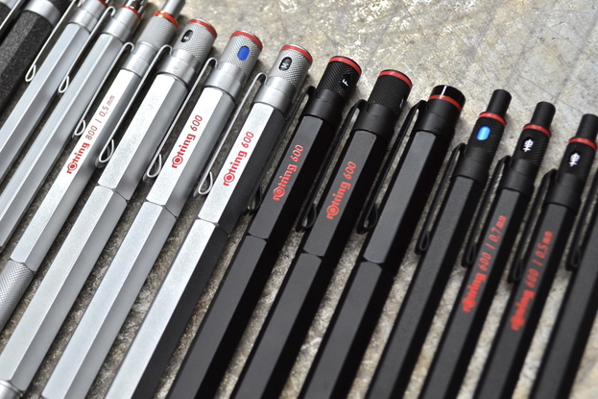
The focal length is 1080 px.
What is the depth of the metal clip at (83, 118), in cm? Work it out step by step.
Endpoints: (130, 42), (72, 138)
Real size ≈ 3.3 cm
Size in pixels = √((130 - 72)² + (138 - 42)²) = 112 px
Depth = focal length × real size / size in pixels = 1080 × 3.3 / 112 = 31.8 cm
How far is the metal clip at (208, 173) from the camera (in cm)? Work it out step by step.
Endpoints: (261, 72), (199, 196)
Real size ≈ 4.0 cm
Size in pixels = √((261 - 199)² + (196 - 72)²) = 139 px
Depth = focal length × real size / size in pixels = 1080 × 4.0 / 139 = 31.1 cm
